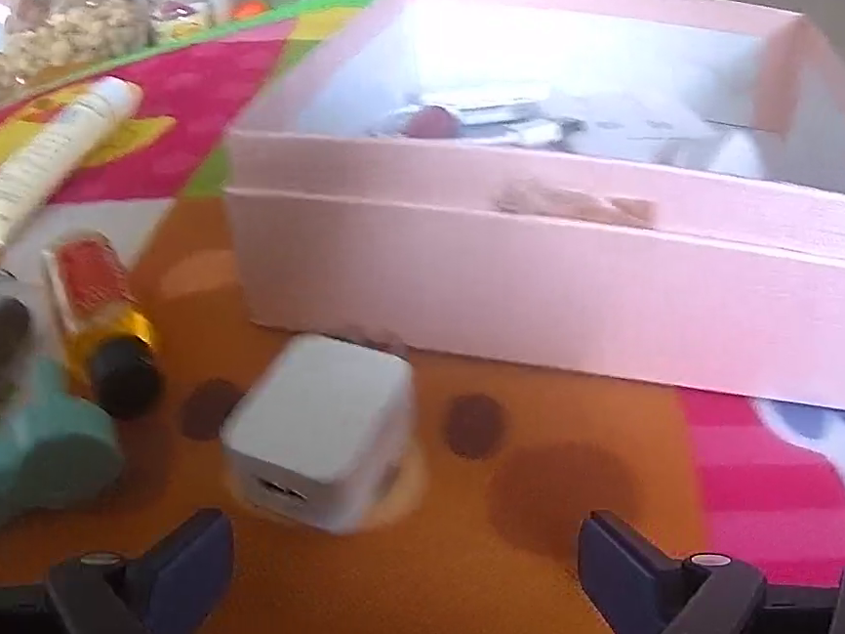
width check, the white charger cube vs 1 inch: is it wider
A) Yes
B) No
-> A
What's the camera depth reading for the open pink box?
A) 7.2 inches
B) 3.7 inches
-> A
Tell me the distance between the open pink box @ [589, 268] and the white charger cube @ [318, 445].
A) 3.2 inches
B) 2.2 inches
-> A
